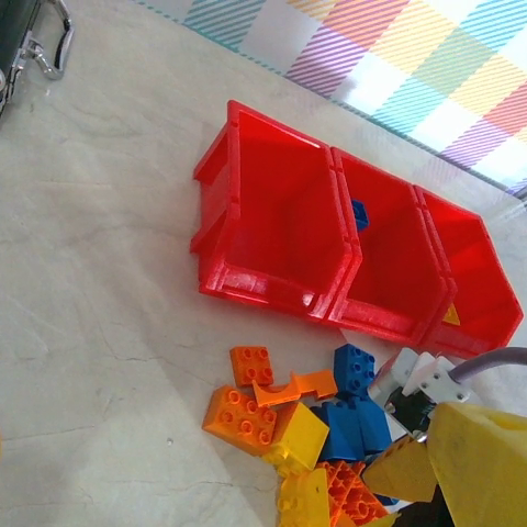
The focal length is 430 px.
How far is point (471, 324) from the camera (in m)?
0.496
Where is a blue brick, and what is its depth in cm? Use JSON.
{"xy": [343, 444], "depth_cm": 32.7}
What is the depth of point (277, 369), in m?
0.374
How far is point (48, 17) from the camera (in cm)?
45.4
